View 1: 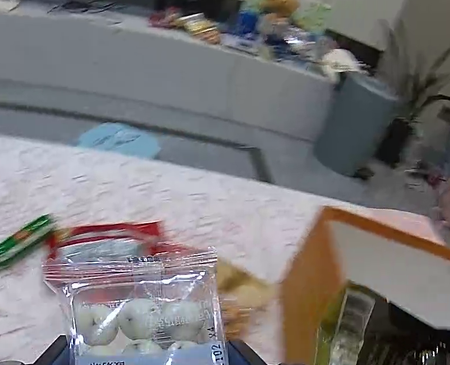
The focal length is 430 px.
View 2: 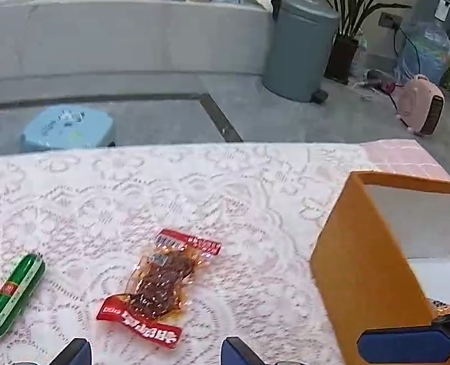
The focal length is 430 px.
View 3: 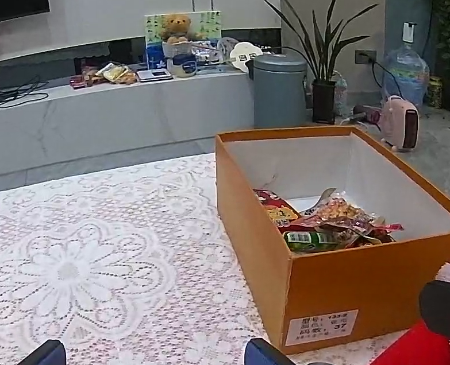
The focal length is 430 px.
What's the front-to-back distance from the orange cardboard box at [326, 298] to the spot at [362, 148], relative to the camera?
245 millimetres.
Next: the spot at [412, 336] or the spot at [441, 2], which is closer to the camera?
The spot at [412, 336].
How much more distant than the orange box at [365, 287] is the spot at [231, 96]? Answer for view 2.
1310 millimetres.
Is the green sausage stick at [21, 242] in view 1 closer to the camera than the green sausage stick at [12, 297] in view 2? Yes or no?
No.
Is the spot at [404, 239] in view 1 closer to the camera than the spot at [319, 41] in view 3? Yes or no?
Yes.
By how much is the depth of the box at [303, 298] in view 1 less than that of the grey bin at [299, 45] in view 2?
1187 millimetres.
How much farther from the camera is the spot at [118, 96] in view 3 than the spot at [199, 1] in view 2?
253 millimetres.
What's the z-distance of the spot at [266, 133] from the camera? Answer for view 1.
1844 millimetres.
